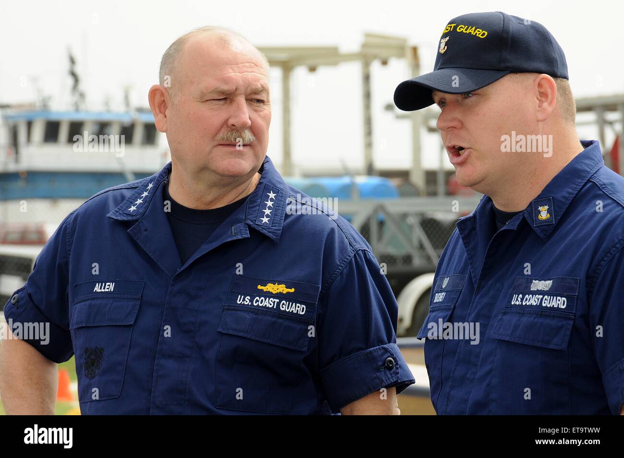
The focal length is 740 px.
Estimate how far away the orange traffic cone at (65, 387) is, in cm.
774.6
